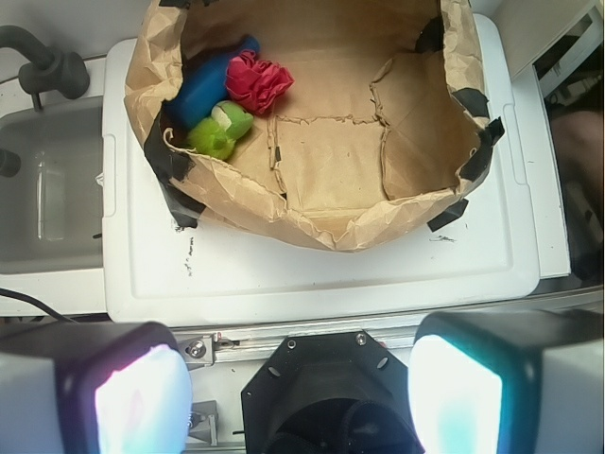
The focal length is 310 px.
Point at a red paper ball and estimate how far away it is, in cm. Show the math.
Location: (257, 81)
Edges: (229, 62), (277, 97)
Apparent size = √((277 − 229)² + (97 − 62)²) = 59 px
Physical size ≈ 4.9 cm
Depth = focal length × physical size ÷ apparent size = 310 × 4.9 ÷ 59 = 25.7 cm
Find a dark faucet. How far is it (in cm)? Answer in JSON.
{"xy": [43, 62], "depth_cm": 28.0}
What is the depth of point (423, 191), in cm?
28.3
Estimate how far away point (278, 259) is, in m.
0.289
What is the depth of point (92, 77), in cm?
32.5
